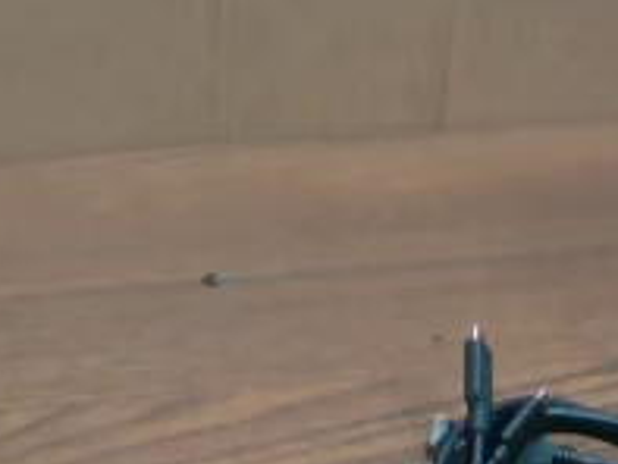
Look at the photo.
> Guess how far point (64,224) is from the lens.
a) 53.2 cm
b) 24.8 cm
a)
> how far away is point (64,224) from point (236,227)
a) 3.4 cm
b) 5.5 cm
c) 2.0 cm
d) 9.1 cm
d)
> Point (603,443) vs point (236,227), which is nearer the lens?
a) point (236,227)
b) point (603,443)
b)
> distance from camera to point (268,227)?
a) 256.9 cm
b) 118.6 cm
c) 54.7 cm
c)
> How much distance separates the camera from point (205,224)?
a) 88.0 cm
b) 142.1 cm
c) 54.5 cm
c)
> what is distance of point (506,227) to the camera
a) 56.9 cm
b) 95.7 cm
a)
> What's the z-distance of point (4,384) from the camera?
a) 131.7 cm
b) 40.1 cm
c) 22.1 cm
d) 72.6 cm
b)
